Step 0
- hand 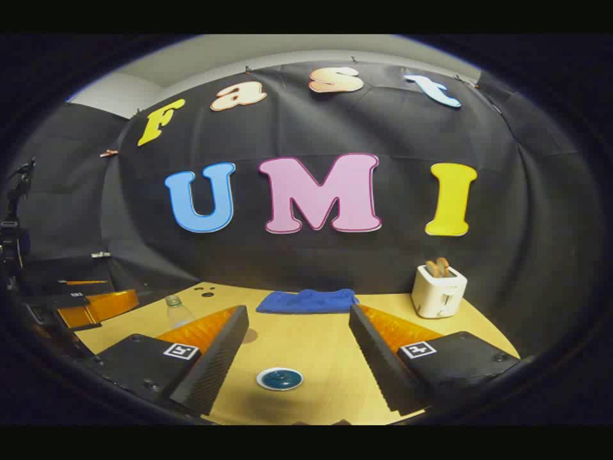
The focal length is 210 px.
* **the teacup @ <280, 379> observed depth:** 0.330 m
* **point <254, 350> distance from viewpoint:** 0.457 m
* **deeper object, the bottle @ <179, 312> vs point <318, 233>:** Point <318, 233>
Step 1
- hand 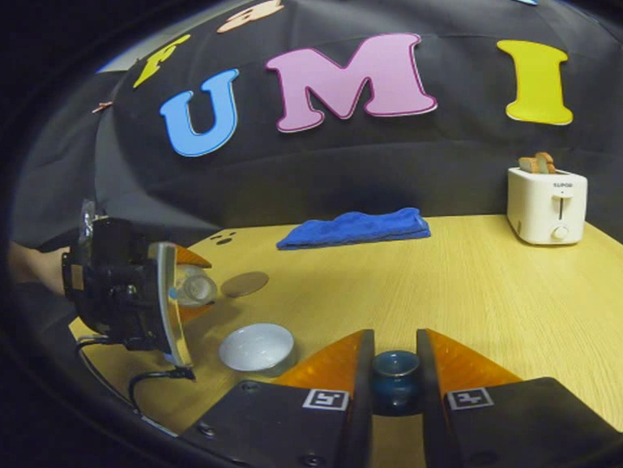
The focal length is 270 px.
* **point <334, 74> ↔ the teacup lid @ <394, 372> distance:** 0.659 m
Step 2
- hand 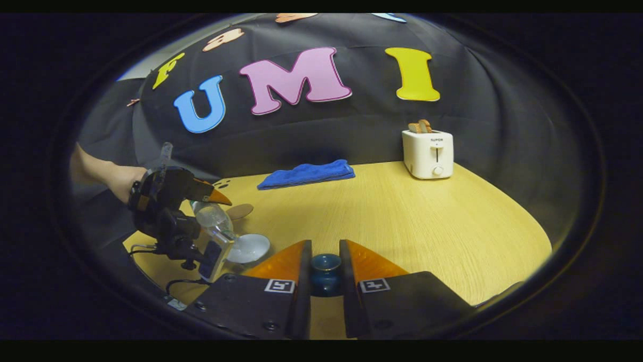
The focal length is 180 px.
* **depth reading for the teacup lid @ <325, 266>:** 0.105 m
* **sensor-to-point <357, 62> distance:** 0.448 m
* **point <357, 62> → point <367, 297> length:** 0.662 m
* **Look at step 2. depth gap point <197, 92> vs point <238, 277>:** 0.491 m
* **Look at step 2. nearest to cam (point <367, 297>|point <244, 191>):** Point <367, 297>
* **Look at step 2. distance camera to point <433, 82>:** 0.418 m
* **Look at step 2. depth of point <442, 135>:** 0.371 m
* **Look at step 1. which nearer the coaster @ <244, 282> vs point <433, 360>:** Point <433, 360>
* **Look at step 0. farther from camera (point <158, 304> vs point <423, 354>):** Point <158, 304>
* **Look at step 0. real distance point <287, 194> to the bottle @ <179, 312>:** 0.530 m
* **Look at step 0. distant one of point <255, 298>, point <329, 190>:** Point <255, 298>
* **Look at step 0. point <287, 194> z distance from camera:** 0.691 m
